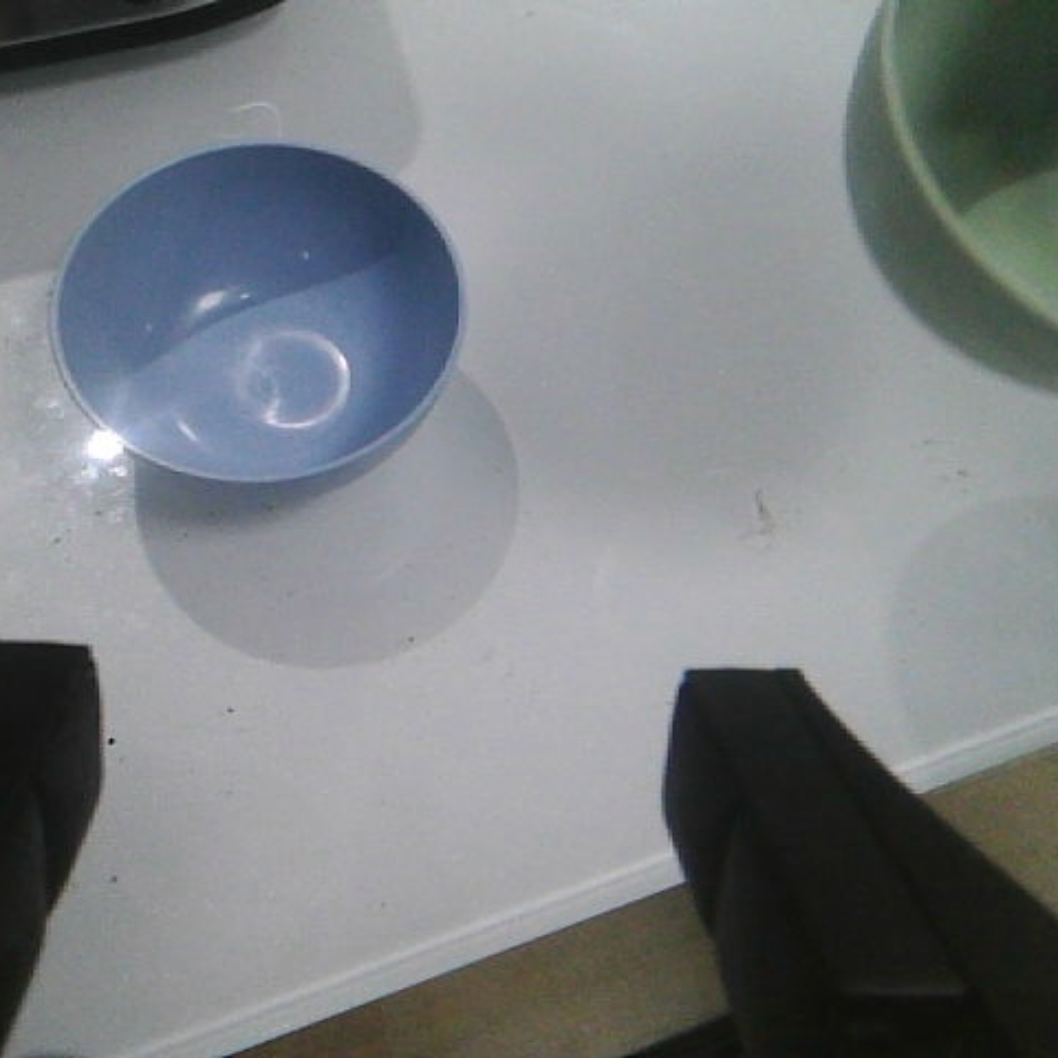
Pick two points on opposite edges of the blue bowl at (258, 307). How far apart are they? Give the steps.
True size: about 13.3 cm
Edges: (54, 312), (461, 312)
Size in the image = 461 - 54 = 407 px
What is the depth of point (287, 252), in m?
0.408
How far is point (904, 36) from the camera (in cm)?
25.2
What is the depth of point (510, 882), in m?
0.329
